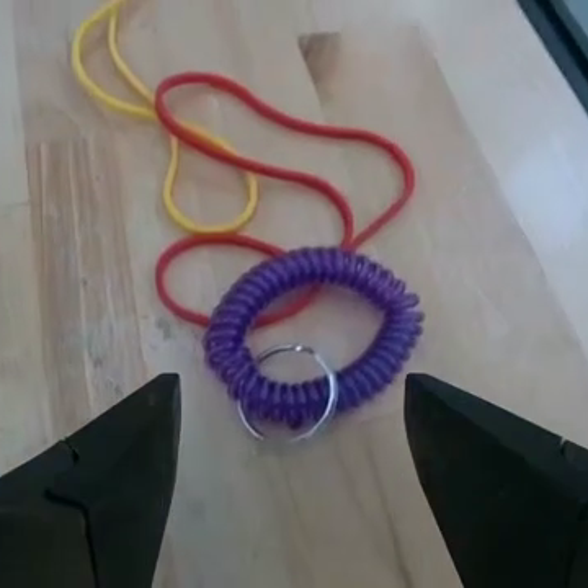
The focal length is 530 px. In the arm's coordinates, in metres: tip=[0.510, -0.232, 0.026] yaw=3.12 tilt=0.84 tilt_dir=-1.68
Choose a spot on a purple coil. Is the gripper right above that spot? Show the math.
Purple coil: at (314, 334)
Spot straight below the gripper: (278, 411)
Error right in the picture: about 0.012 m
Error up in the picture: about 0.023 m
Picture right, in the arm's axes = (cos(yaw), sin(yaw)) = (cos(3.12), sin(3.12)) = (-1.000, 0.022)
Picture up, in the arm's axes = (-sin(yaw), cos(yaw)) = (-0.022, -1.000)
Move = error right * picture right + error up * picture up = 0.012 * (-1.000, 0.022) + 0.023 * (-0.022, -1.000) = (-0.013, -0.023) m
New position = tip + move = (0.510, -0.232) + (-0.013, -0.023) = (0.497, -0.255) m
Distance to move = sqrt((-0.013)^2 + (-0.023)^2) = 0.026 m
Lined up (within 0.02 m)? 0.026 >= 0.02, so no
